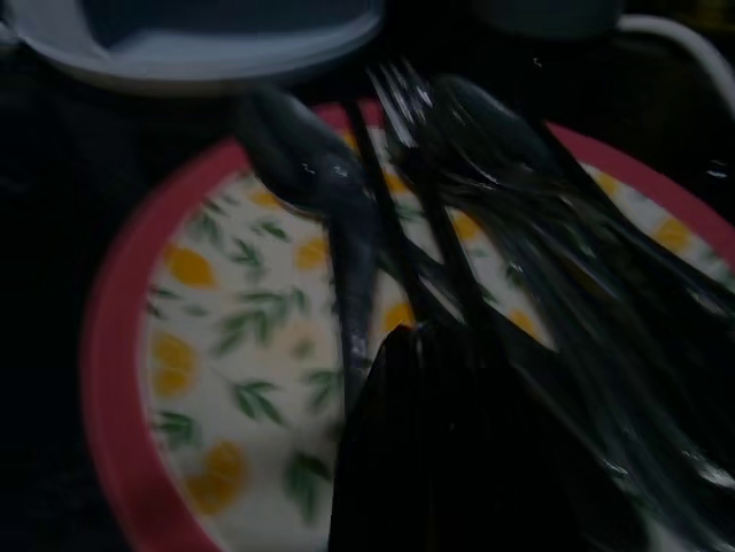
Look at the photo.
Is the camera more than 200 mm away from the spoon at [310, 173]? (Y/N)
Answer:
N
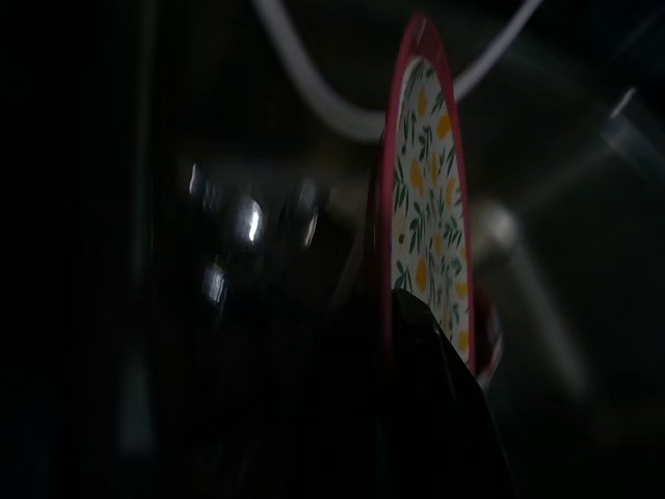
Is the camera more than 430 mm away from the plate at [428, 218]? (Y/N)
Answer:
N
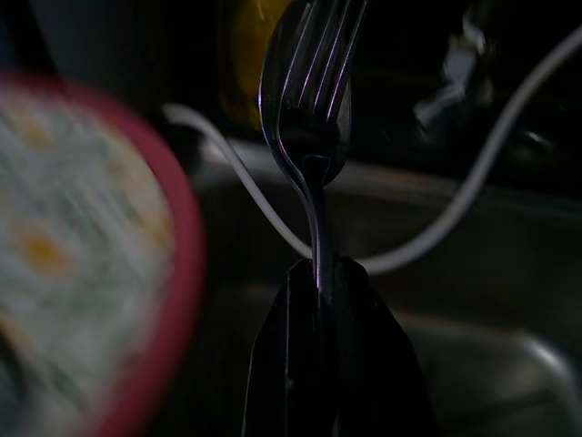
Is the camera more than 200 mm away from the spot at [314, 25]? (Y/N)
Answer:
N
